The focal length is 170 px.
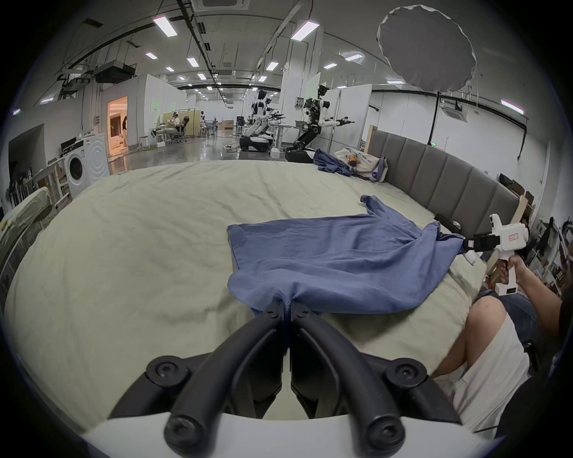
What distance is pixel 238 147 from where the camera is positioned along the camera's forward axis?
3.944 m

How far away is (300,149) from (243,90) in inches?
221.00

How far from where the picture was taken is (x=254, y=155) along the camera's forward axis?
3519 millimetres

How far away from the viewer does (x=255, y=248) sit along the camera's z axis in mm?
311

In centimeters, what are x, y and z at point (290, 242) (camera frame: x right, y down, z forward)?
(0.7, 2.5, 33.2)

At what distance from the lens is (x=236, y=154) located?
11.620ft

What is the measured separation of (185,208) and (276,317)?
17.50 inches

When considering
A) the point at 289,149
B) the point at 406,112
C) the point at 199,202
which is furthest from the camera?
the point at 406,112

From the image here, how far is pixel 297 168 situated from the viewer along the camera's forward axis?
0.916 meters

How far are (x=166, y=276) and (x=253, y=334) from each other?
0.814 ft

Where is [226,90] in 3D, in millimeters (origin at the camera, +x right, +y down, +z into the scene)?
(-2462, -5788, 5158)

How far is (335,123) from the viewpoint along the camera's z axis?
226.0 centimetres

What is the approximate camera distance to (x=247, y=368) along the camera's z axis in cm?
5.4

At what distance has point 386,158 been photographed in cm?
97.6

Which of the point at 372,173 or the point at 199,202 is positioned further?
the point at 372,173

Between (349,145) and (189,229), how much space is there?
3166 millimetres

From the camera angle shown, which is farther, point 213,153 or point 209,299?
point 213,153

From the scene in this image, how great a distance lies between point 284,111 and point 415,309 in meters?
6.289

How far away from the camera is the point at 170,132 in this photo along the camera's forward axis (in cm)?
446.0

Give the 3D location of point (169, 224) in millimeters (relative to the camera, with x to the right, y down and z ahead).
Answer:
(-285, -14, 351)

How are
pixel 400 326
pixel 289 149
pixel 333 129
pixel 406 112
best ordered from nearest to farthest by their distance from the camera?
pixel 400 326
pixel 289 149
pixel 333 129
pixel 406 112

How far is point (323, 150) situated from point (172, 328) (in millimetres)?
4149

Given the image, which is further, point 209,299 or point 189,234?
point 189,234
